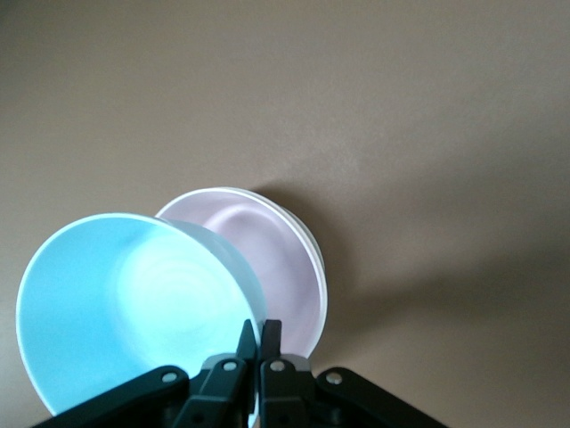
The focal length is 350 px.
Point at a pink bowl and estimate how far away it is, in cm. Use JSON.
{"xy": [276, 267], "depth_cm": 23.8}
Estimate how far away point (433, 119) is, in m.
0.201
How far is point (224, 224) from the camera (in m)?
0.246
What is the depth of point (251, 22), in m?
0.231
